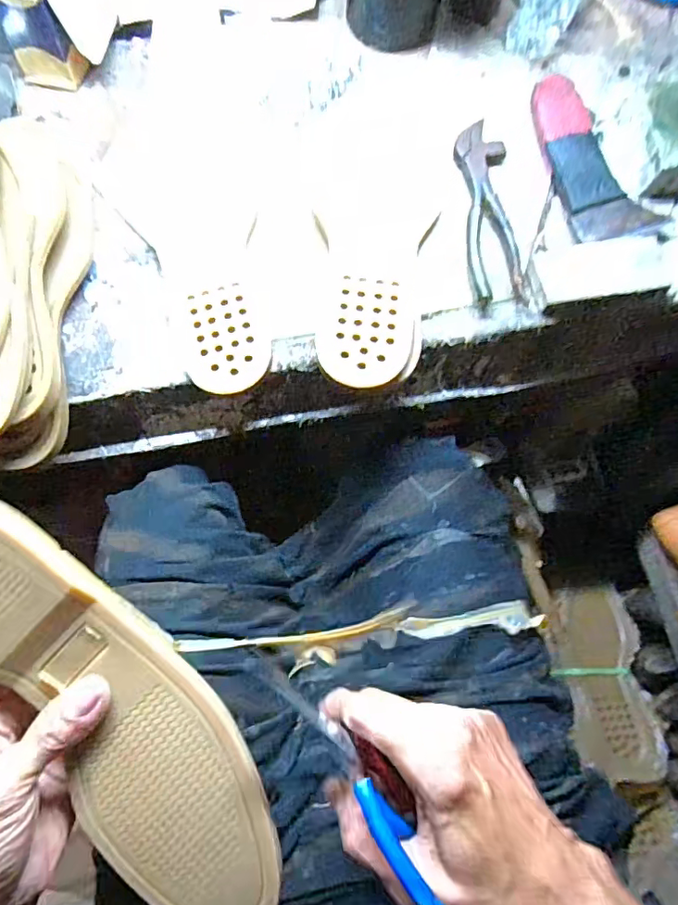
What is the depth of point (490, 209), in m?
0.468
